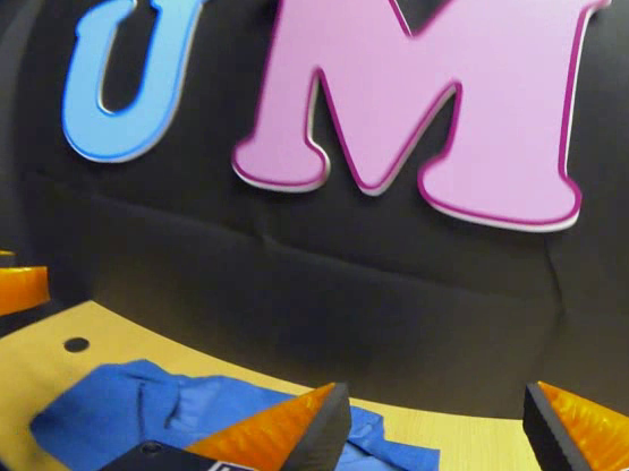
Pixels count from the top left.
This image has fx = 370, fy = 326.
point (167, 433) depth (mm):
364
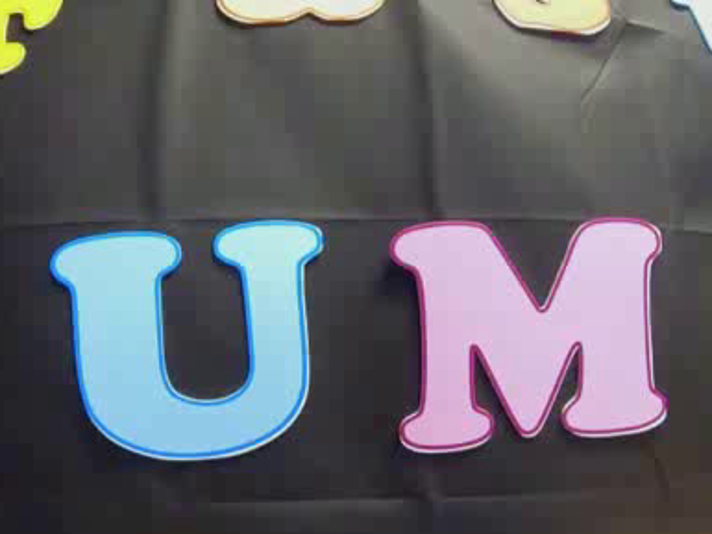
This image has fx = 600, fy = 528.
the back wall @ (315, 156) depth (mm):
745
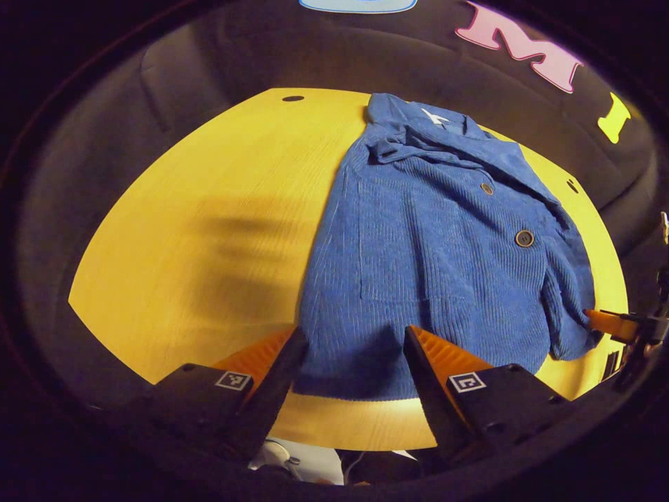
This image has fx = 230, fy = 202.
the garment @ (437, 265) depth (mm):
175
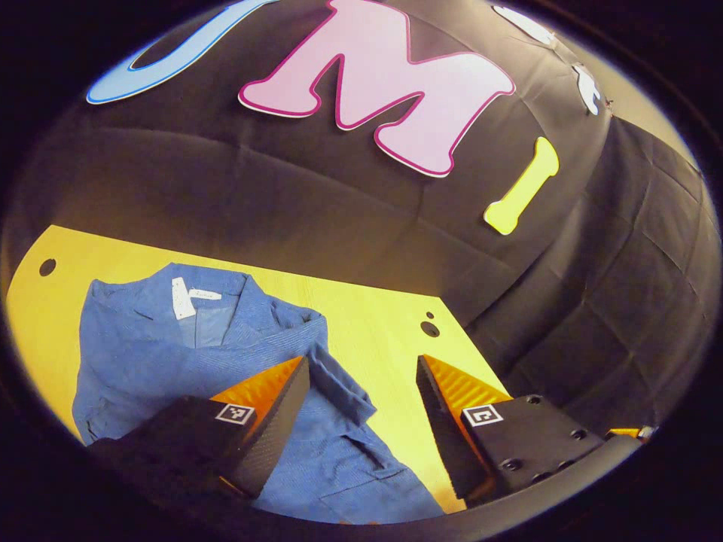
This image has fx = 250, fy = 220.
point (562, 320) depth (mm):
603
